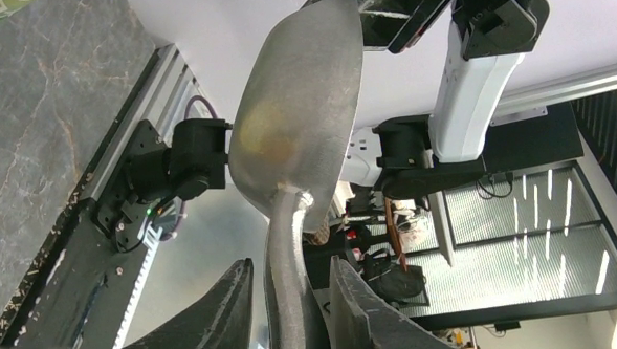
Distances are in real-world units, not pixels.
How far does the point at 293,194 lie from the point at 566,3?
29.87 inches

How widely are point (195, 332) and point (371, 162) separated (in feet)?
1.60

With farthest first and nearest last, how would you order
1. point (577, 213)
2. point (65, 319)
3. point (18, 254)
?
point (577, 213), point (65, 319), point (18, 254)

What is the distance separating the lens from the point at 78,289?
0.47m

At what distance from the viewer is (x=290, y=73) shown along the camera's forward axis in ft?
0.54

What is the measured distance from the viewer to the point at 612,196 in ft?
13.49

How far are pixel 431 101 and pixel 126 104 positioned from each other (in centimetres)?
54.4

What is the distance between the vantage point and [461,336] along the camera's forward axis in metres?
4.00

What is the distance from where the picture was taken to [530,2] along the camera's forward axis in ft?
1.17

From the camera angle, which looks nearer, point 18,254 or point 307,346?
point 307,346

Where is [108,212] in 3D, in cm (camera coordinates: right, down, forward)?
(-24.2, 4.6, 53.8)

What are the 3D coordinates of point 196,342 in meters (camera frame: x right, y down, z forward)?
(-0.019, 0.029, 0.076)

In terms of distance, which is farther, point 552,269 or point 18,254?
point 552,269

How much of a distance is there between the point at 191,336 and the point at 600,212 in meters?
4.84

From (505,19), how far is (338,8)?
22.2cm

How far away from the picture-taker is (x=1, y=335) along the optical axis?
1.256ft

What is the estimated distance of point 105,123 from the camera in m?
0.59

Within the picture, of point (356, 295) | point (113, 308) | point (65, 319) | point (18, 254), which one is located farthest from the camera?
point (113, 308)

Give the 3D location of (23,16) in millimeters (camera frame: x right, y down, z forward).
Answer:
(-315, -175, 499)

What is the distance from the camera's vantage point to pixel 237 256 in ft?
2.82

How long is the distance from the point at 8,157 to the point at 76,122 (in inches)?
4.50

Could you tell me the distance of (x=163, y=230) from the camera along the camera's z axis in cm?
65.0

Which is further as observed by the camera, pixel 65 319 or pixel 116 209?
pixel 116 209
